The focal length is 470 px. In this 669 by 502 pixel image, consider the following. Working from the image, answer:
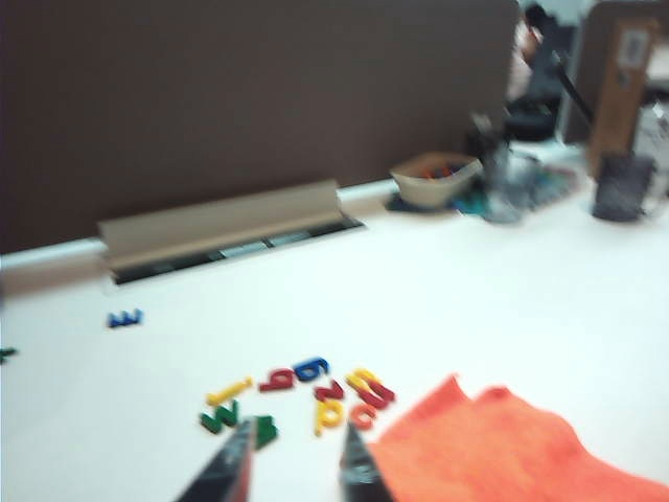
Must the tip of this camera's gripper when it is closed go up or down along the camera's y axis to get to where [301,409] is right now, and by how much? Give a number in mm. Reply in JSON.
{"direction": "down", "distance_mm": 93}

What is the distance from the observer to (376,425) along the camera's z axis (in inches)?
14.92

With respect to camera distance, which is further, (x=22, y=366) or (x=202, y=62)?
(x=202, y=62)

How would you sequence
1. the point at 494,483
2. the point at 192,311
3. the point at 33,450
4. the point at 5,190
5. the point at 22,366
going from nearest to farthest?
the point at 494,483
the point at 33,450
the point at 22,366
the point at 192,311
the point at 5,190

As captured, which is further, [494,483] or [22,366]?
[22,366]

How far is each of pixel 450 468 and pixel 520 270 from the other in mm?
344

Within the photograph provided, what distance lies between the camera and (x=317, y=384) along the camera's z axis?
0.422 m

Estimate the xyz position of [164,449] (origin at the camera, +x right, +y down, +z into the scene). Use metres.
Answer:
(-0.136, 0.150, 0.362)

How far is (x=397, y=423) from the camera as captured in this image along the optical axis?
370 millimetres

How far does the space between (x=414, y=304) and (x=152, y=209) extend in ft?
1.361

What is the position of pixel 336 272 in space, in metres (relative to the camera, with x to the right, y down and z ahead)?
(-0.009, 0.026, 0.613)

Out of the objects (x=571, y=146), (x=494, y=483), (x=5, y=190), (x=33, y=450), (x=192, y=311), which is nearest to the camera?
(x=494, y=483)

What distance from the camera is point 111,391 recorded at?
1.382 feet

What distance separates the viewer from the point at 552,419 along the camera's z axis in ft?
1.151

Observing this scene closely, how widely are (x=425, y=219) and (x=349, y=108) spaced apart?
0.225 meters

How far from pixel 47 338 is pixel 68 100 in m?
0.297

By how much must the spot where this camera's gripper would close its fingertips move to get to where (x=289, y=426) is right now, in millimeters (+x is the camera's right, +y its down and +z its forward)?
(-34, 101, 285)

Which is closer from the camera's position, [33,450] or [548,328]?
[33,450]

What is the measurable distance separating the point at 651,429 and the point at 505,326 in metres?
0.158

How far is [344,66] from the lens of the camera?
29.77 inches

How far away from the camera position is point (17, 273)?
62.9 centimetres

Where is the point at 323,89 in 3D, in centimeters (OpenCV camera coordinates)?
(-3.2, -25.8, 75.4)

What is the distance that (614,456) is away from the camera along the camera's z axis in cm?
34.7

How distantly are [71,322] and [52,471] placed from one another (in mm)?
212

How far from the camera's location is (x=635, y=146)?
850 millimetres

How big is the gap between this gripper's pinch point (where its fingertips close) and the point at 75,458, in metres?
0.343

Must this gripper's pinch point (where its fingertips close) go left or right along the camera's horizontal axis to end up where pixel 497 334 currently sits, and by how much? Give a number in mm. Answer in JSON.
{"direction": "right", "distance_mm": 166}
